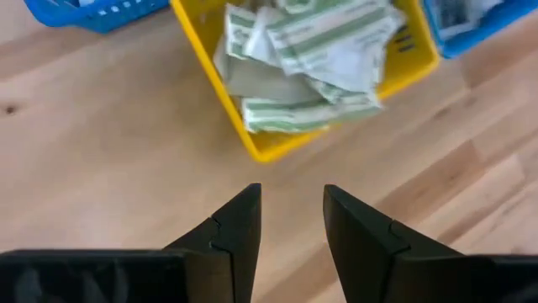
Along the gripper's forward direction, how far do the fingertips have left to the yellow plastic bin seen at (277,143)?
The forward offset of the yellow plastic bin seen at (277,143) from the gripper's fingertips along the gripper's pointing direction is 2.6 inches.
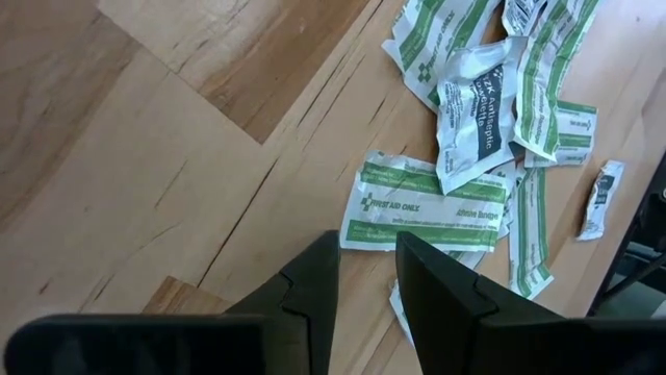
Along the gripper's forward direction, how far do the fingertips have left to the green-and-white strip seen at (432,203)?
The forward offset of the green-and-white strip seen at (432,203) from the gripper's fingertips along the gripper's pointing direction is 1.2 inches.
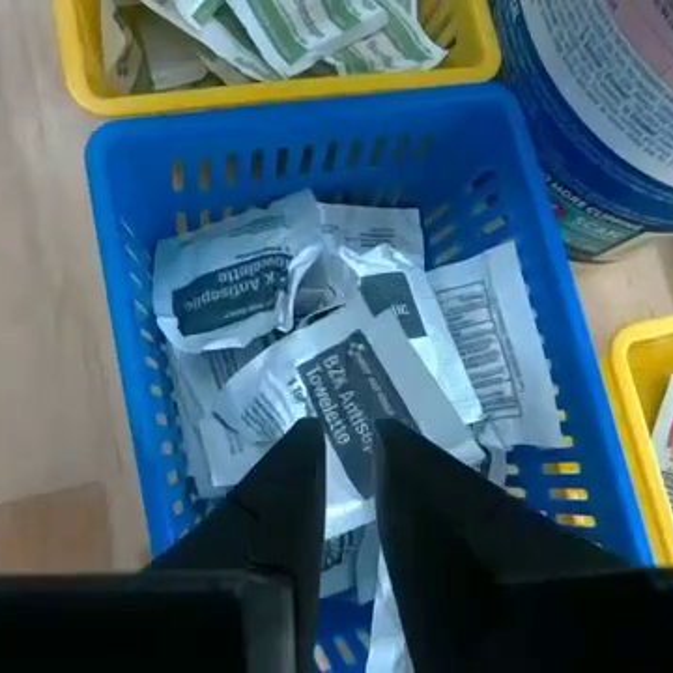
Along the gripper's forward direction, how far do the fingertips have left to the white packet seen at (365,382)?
The forward offset of the white packet seen at (365,382) from the gripper's fingertips along the gripper's pointing direction is 1.4 inches.
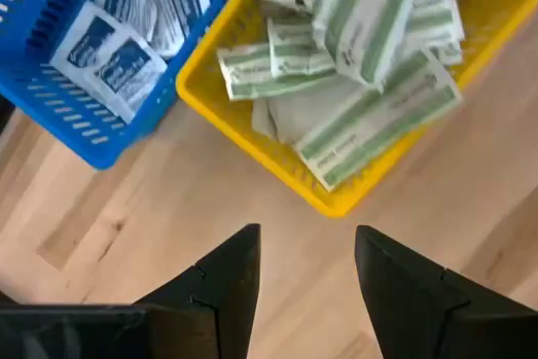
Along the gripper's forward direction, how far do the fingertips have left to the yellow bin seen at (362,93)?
The forward offset of the yellow bin seen at (362,93) from the gripper's fingertips along the gripper's pointing direction is 3.0 inches.
